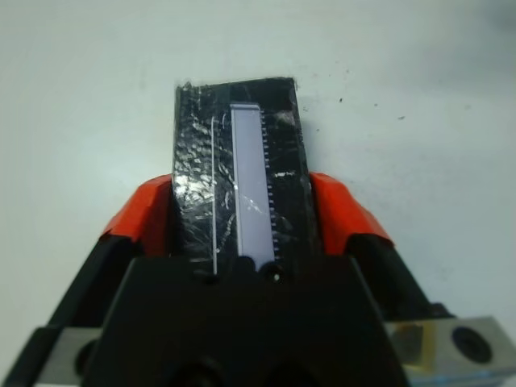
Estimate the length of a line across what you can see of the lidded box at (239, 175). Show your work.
Physical size ~ 5.9 cm
Opposite edges: (173, 178), (308, 173)
Size in the image = sqrt((308 - 173)**2 + (178 - 173)**2) = 135 px
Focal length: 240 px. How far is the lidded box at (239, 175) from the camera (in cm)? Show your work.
Depth = focal length * physical size / size in the image = 240 * 5.9 / 135 = 10.5 cm
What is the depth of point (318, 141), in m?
0.139
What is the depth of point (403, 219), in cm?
12.0
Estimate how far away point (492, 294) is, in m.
0.107
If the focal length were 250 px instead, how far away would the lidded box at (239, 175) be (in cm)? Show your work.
Depth = focal length * physical size / size in the image = 250 * 5.9 / 135 = 10.9 cm
